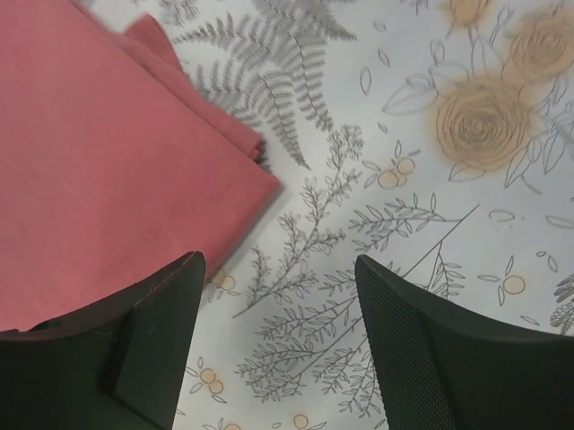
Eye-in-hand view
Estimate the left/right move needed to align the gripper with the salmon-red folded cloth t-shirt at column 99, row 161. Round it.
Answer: 0.09 m left
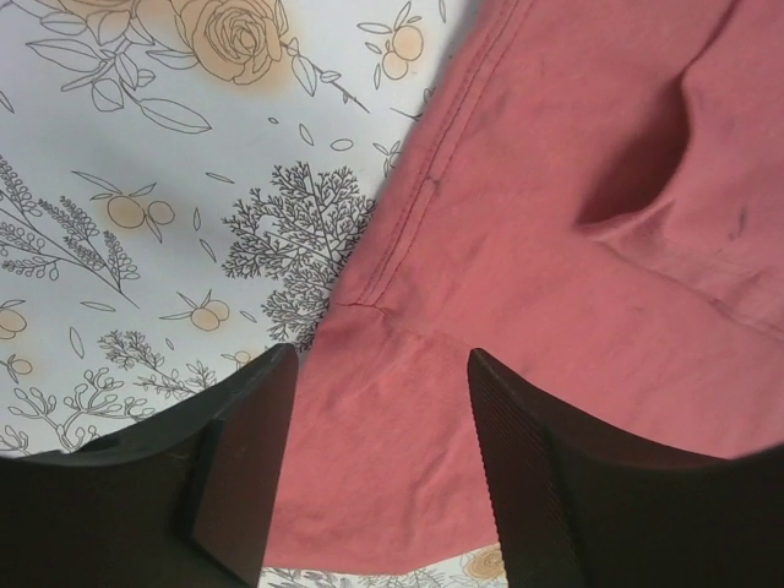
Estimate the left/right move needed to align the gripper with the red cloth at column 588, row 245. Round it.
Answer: 0.09 m right
